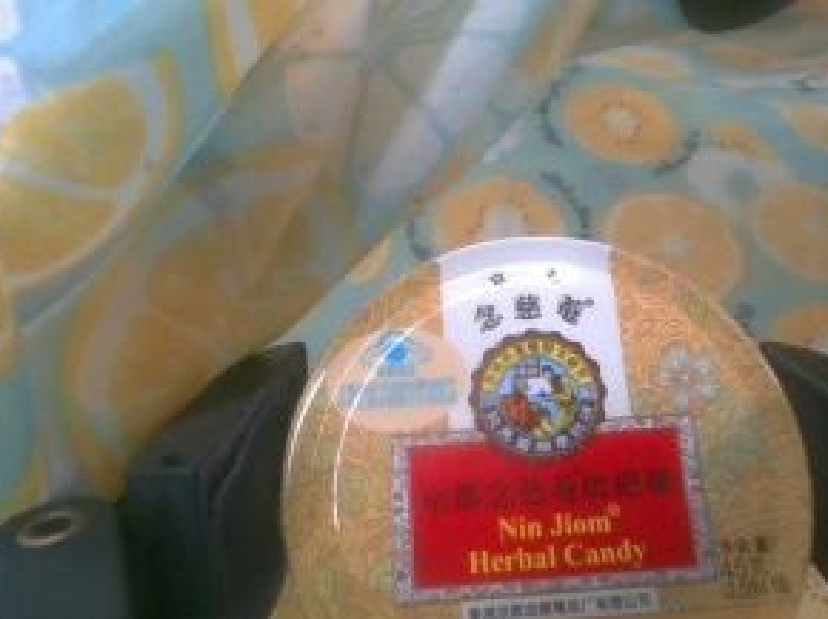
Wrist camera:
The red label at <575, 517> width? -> 1.2 cm
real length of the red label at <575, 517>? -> 3.1 cm
